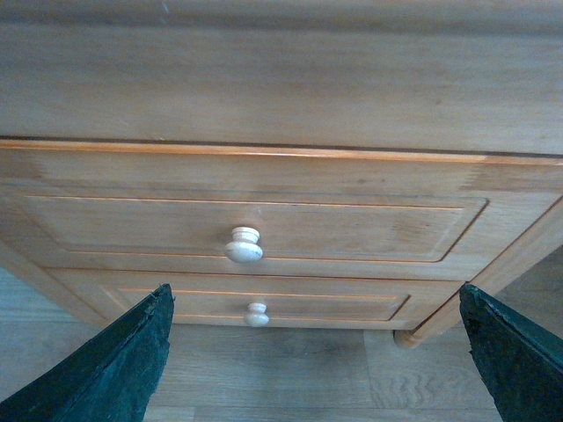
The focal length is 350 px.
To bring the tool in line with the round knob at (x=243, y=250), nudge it left.
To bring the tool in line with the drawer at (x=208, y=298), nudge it left.
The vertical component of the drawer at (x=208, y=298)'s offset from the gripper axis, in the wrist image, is 175 millimeters down.
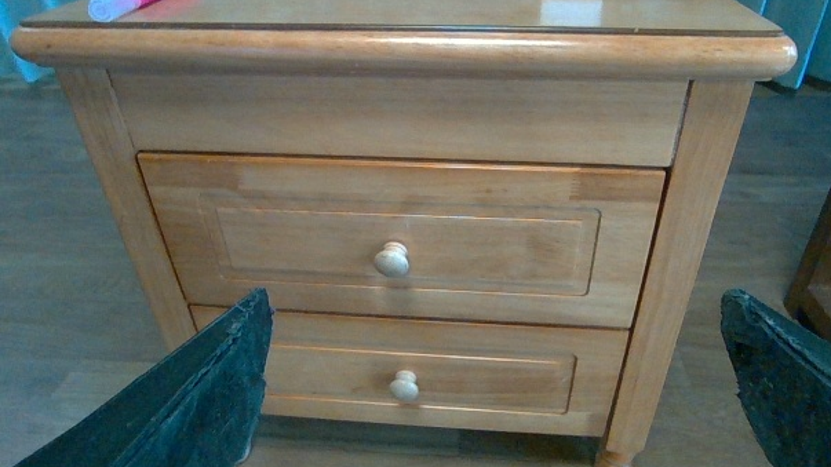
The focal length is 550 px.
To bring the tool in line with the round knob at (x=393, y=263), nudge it left.
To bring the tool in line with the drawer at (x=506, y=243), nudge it right.
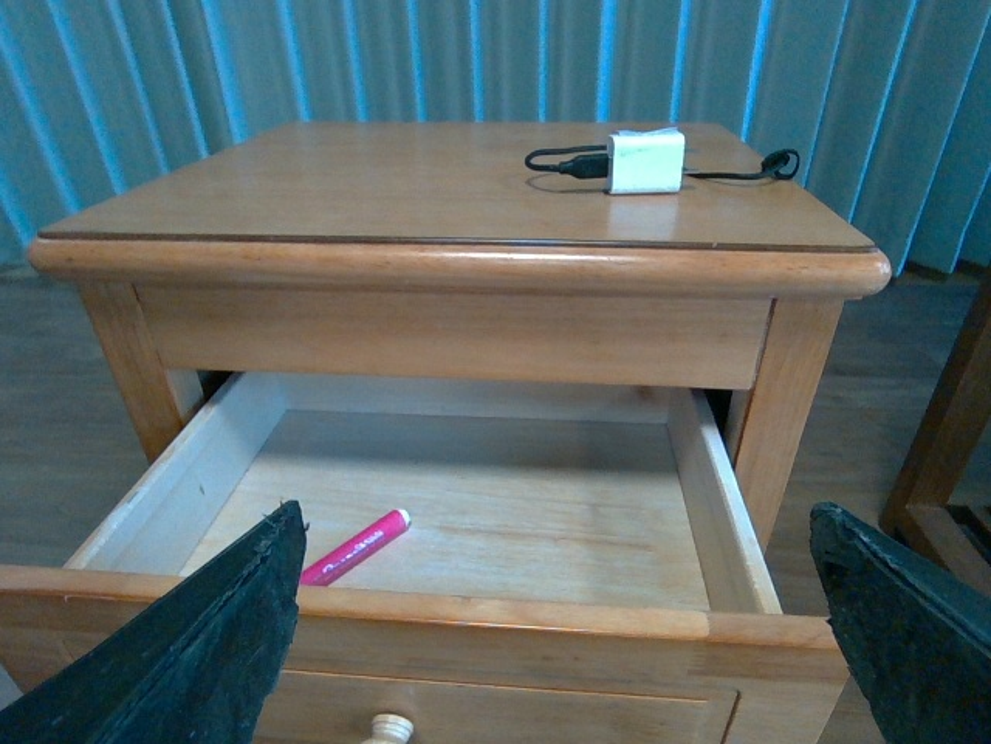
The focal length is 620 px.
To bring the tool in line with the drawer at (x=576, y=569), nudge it right.
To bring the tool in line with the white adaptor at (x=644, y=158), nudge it right.
